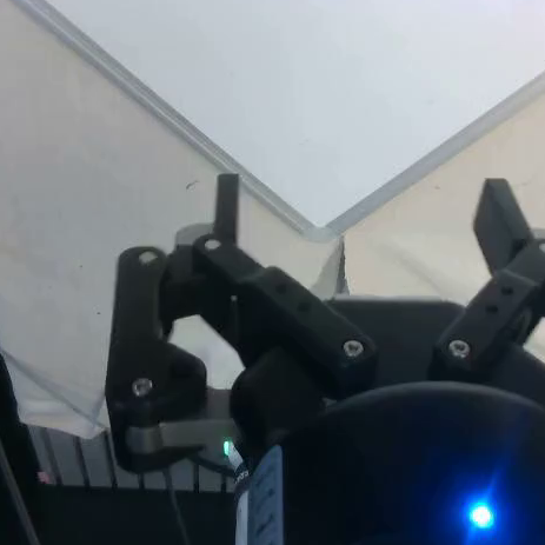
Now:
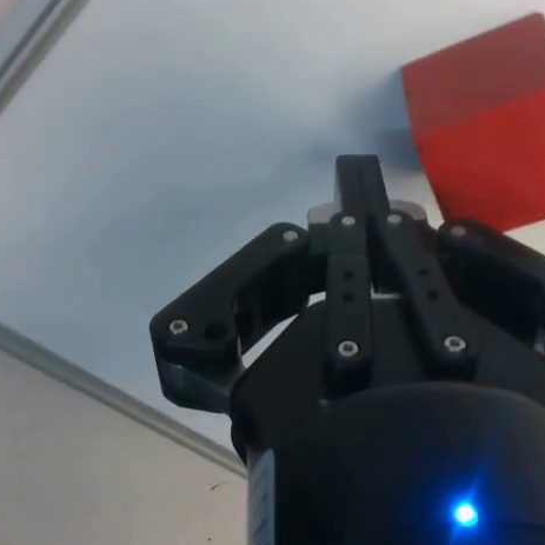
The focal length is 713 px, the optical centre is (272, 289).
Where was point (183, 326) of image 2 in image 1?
moved
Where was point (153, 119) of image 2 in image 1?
out of view
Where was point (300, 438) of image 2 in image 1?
on the gripper
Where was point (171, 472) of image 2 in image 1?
[137, 151]
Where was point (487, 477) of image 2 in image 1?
on the gripper
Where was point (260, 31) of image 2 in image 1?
out of view
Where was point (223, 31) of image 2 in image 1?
out of view
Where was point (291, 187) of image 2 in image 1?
out of view
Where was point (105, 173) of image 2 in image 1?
out of view
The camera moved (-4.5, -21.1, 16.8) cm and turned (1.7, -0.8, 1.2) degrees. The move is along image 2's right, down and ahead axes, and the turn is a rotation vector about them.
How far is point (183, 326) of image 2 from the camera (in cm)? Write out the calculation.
Same point in image 1: it moved, so can't triangulate
Depth by eye ≈ 15.8 cm
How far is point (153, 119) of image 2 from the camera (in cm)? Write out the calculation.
Same point in image 1: out of view, so can't triangulate
Depth by eye ≈ 27.1 cm
